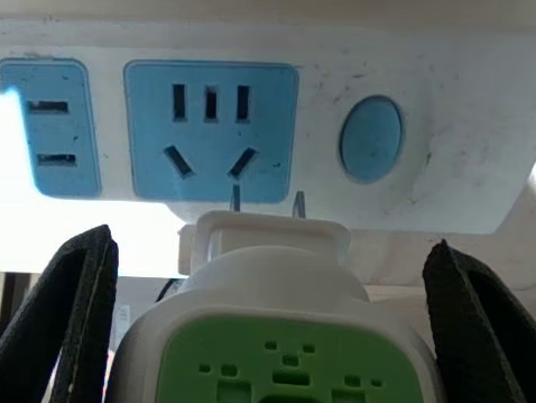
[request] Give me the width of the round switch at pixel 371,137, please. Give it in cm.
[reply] 1.3
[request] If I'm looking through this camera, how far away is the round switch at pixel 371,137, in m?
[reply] 0.151
